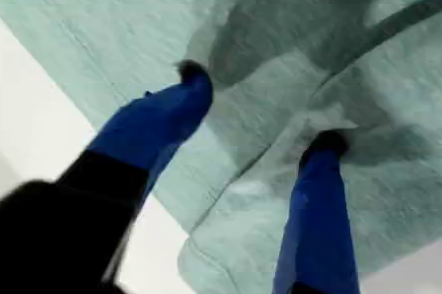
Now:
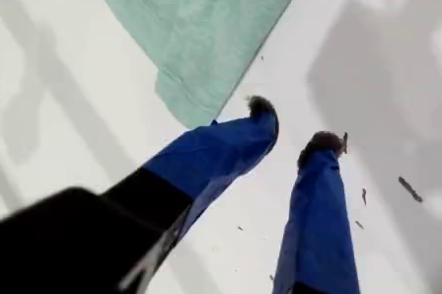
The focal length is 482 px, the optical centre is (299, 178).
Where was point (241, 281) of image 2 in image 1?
out of view
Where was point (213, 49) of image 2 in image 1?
[259, 233]
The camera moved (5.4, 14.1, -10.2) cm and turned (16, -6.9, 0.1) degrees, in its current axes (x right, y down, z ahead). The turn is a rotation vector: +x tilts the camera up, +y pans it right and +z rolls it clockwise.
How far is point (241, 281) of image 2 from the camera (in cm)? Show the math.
In image 1: out of view, so can't triangulate
Estimated depth ≈ 32.3 cm
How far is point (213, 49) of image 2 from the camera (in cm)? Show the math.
In image 1: (259, 233)
Lens distortion: small
Without the rotation = (259, 233) rotated by (-16, 6.9, -0.1) degrees = (317, 378)
Parallax in y = 378 - 49 = 329 px
Pixels from centre = 378 - 178 = 200 px
Depth = (focal length * move down - pixels from centre * move ahead) / parallax = (482 * 14.1 - 200 * (-10.2)) / 329 = (6796.2 - (-2040)) / 329 = 8836.2 / 329 = 26.9 cm
